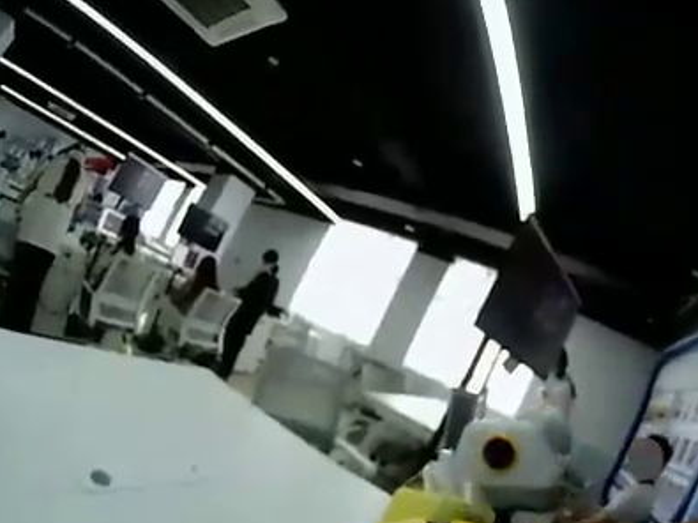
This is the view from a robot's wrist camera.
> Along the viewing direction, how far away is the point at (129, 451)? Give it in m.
about 0.554 m
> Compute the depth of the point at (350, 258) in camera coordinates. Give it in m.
about 5.859 m
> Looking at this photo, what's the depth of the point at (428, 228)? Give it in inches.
about 190.6 in
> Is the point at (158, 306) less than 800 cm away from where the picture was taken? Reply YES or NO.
YES
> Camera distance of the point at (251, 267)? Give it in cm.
about 644.2 cm
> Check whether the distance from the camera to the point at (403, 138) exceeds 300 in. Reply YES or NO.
NO
